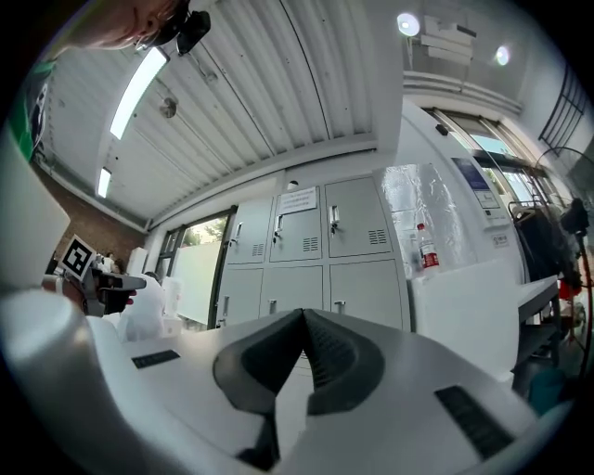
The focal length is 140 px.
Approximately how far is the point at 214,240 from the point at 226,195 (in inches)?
31.09

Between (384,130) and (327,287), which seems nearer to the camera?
(327,287)

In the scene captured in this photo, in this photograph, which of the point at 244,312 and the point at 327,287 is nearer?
the point at 327,287

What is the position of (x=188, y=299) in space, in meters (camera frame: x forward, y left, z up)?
(1.834, 1.832, -0.962)

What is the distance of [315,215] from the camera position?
694 millimetres

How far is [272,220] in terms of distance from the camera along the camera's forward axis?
30.68 inches

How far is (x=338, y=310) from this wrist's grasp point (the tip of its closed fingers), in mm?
464

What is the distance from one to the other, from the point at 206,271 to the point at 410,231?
2445 mm

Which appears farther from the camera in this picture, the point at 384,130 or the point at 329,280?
the point at 384,130

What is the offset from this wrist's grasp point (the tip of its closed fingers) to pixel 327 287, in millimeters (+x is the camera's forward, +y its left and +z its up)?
(435, -111, -134)

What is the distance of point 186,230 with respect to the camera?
8.919ft

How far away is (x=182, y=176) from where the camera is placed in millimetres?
1842

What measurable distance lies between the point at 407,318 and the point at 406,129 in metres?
2.25

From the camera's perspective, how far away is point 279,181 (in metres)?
1.58

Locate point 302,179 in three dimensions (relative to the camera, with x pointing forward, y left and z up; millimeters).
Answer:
(1503, -11, 684)

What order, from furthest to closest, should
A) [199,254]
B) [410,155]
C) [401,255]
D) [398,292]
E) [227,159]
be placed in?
[199,254] → [227,159] → [410,155] → [401,255] → [398,292]

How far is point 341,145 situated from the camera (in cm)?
136.0

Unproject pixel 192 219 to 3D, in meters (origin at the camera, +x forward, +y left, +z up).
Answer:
(2.539, 2.308, 0.447)

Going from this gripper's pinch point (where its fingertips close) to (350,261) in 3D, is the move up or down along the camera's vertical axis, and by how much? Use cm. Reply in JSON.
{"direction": "down", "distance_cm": 3.2}

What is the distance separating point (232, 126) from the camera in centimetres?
126.6

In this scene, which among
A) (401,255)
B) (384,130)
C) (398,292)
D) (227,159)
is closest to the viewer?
(398,292)

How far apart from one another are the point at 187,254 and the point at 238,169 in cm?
190.1

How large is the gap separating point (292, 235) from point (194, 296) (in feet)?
7.14

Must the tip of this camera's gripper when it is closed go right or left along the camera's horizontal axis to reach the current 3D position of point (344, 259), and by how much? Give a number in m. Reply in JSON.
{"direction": "right", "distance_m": 0.187}

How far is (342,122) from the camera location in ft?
4.10

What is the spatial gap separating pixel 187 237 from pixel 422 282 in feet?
12.09

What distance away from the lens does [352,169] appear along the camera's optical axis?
1.33m
